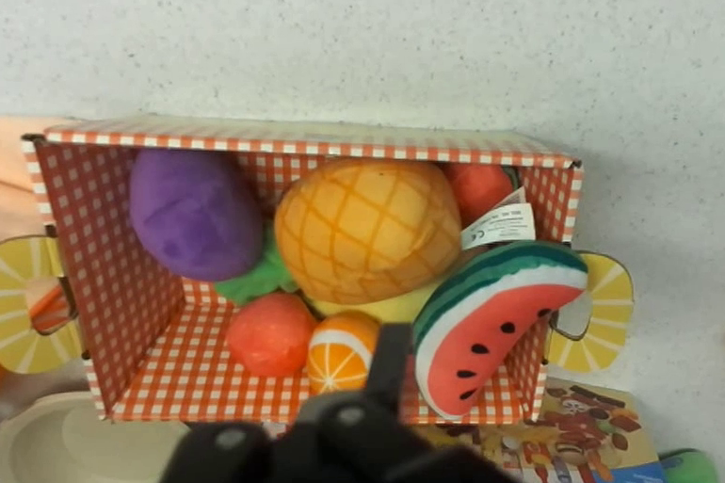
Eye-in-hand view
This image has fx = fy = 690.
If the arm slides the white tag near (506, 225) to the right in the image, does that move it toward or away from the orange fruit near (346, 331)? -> away from
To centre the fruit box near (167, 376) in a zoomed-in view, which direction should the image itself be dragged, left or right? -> right
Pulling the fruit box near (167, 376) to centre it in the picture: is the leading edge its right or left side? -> right
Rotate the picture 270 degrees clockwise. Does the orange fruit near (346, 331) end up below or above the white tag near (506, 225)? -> below
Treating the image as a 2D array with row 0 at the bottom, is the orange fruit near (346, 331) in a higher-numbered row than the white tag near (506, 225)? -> no
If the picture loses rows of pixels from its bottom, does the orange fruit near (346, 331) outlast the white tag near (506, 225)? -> no
